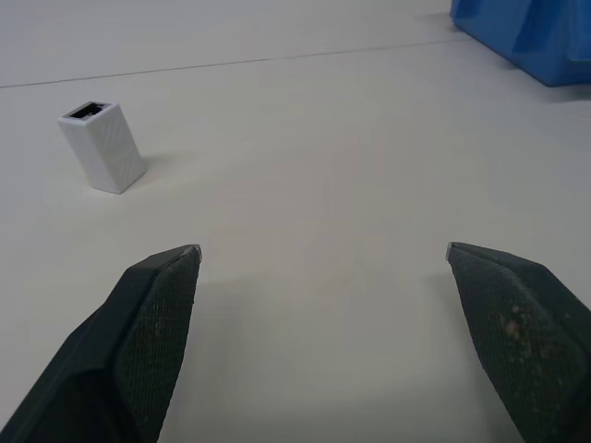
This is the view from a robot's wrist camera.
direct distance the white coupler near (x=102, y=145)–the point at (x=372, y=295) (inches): 5
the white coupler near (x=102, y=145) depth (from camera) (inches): 6
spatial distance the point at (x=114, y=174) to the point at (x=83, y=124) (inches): 1
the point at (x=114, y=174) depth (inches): 6
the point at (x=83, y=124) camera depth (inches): 5
